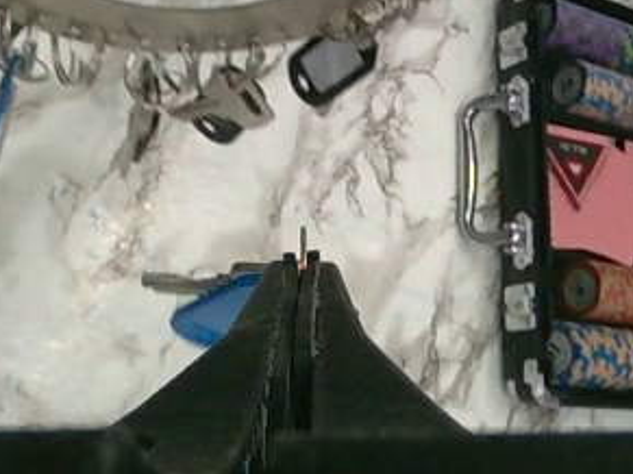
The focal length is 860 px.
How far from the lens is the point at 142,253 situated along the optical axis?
1.488ft

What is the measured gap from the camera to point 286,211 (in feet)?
1.64

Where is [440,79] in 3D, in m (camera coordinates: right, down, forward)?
(0.085, -0.108, 0.577)

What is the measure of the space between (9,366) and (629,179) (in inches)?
17.09

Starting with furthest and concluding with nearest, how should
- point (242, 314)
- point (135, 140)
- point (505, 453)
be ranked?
1. point (135, 140)
2. point (242, 314)
3. point (505, 453)

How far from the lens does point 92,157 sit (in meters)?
0.45

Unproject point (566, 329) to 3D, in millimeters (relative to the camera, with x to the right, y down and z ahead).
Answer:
(158, 58, 542)

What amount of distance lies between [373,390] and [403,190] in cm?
45.8

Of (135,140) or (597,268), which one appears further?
(597,268)

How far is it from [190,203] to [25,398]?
131mm

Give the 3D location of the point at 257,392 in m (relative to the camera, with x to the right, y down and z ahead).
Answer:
(-0.006, 0.016, 0.092)

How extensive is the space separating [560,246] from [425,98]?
13.3cm

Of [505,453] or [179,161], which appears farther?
[179,161]

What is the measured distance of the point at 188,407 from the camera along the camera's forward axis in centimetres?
8.9

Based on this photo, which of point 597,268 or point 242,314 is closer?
point 242,314

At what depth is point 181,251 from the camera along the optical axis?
465 millimetres

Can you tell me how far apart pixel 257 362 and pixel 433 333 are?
1.461ft

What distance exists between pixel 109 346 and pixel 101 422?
3.7cm

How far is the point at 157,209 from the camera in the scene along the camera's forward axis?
0.46 m

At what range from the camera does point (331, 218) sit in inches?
20.26

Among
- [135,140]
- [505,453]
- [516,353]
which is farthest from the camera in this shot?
[516,353]

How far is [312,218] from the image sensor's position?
0.51 meters

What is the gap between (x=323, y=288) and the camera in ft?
0.44
